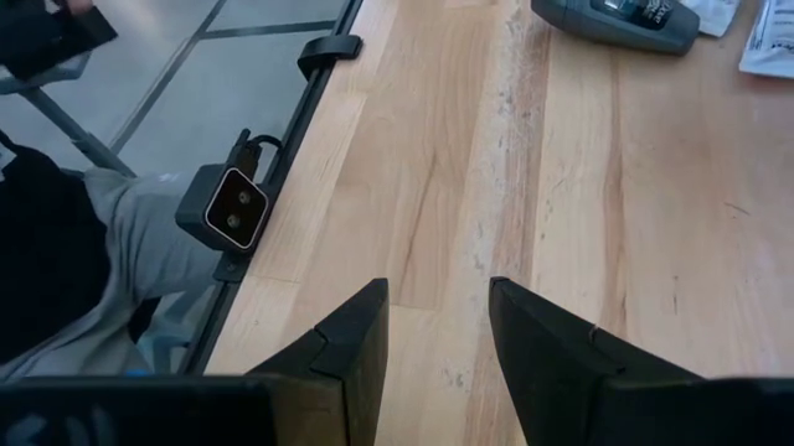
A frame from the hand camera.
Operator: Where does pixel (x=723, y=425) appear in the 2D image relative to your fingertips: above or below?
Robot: Below.
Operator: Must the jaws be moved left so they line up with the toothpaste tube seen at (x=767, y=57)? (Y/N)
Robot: N.
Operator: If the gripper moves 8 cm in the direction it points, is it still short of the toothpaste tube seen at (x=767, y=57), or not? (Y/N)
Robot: Y.
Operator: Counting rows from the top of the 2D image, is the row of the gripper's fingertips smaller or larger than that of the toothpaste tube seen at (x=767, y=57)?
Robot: Larger.
